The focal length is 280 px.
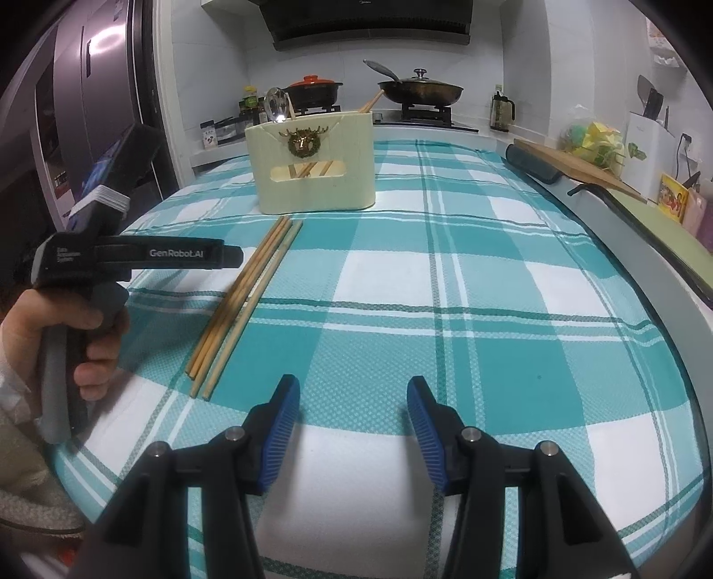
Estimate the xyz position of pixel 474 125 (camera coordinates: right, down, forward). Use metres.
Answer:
(0.576, -0.857, 0.977)

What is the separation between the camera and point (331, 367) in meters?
0.163

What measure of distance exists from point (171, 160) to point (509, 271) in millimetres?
1041

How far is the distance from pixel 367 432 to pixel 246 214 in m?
0.343

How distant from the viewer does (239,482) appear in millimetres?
60

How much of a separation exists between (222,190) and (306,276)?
389 mm

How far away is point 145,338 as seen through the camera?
0.188 metres

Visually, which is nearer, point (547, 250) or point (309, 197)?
point (547, 250)

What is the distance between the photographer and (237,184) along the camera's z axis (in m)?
0.500

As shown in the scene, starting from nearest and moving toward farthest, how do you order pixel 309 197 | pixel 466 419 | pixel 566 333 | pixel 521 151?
pixel 466 419
pixel 566 333
pixel 309 197
pixel 521 151

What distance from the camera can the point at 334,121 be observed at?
25.7 centimetres

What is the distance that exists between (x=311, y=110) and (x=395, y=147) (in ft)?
1.661

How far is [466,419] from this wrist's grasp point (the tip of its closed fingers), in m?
0.065

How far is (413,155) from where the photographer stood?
0.569 m

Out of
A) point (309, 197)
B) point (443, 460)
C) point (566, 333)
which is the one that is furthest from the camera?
point (309, 197)

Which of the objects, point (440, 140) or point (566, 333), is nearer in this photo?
point (566, 333)

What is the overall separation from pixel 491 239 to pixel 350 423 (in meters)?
0.243

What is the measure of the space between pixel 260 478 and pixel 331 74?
1.467m

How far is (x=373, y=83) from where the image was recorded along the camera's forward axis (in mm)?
967

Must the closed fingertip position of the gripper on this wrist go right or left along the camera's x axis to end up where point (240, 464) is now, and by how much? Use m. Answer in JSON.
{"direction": "left", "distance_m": 0.034}

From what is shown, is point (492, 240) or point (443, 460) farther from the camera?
point (492, 240)

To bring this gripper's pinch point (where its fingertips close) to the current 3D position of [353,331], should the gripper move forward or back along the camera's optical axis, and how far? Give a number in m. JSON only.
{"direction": "forward", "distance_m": 0.054}

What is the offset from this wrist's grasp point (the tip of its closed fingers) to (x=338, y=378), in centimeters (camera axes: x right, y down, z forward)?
(-0.9, 0.5, 2.8)

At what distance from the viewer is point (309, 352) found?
0.566ft

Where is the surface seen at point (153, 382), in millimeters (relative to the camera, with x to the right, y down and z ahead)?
(-143, 53, 154)

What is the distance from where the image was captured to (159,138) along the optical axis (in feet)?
0.378

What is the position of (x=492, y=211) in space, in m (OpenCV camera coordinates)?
(0.192, -0.131, 0.321)
